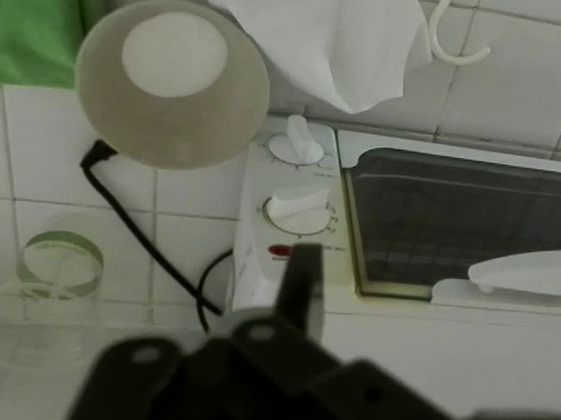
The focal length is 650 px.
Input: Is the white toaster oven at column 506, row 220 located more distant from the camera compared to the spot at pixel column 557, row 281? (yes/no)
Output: Yes
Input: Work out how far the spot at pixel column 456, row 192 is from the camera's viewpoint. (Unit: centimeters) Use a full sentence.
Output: The spot at pixel column 456, row 192 sits 46.3 cm from the camera.
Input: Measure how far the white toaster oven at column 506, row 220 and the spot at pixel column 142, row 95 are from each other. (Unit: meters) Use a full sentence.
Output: The direct distance between the white toaster oven at column 506, row 220 and the spot at pixel column 142, row 95 works out to 0.277 m.
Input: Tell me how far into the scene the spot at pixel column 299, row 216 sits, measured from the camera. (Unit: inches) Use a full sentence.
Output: The distance from the camera to the spot at pixel column 299, row 216 is 15.7 in.
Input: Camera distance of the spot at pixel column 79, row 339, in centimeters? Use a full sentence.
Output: The depth of the spot at pixel column 79, row 339 is 64.4 cm.
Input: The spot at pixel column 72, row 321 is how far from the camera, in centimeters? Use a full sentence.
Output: Seen from the camera, the spot at pixel column 72, row 321 lies at a depth of 63.8 cm.
